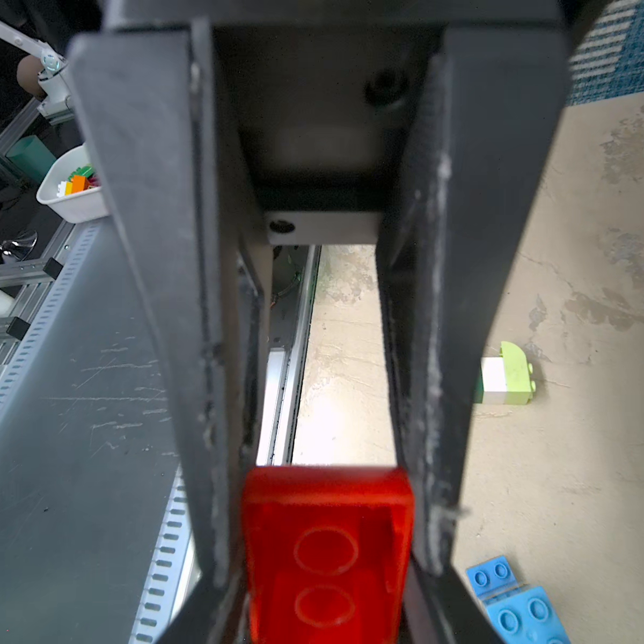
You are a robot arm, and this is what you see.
Query: Want the small blue brick at (491, 578) closer to the image centre? Push it from which side, right or left?
Result: right
Query: When adding a border on one side to centre the small blue brick at (491, 578), which side is left without a border, left or right?
Result: left
Query: Suppose the light blue lego brick at (523, 618) were carried across to the other side of the gripper. Would the gripper then be to the right of it, as the camera sees it?
Result: yes
